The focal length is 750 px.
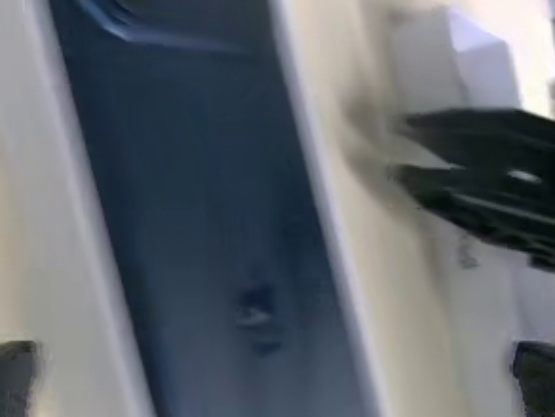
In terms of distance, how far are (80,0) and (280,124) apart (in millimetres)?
73

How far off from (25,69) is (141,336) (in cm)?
5.4

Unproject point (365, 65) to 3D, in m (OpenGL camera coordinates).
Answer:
(0.036, 0.059, -0.327)

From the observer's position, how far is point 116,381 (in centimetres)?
13.4

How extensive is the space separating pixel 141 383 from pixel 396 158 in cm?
21.3

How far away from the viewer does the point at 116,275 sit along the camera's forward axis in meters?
0.14

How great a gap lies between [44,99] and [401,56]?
24.0 cm

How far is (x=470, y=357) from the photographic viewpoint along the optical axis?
13.50 inches

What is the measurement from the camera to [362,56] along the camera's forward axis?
1.069 feet

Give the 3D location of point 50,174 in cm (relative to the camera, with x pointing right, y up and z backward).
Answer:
(-4.2, 0.6, -13.8)

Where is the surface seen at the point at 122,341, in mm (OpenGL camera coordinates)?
(-28, -24, -135)

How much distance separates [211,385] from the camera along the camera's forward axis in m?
0.15

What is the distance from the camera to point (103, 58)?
0.490ft

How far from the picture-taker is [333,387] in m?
0.20

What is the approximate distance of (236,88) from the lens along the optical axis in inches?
7.53

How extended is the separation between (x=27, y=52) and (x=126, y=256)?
41 millimetres

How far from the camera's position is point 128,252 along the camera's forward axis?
0.465 ft

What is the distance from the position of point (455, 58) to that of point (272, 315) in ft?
0.65
